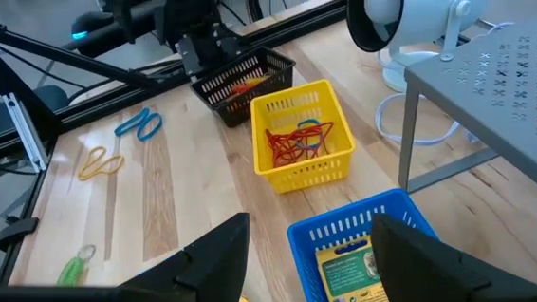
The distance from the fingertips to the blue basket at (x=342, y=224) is 190 mm.
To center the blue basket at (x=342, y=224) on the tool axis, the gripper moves 48 mm to the right and 93 mm down.
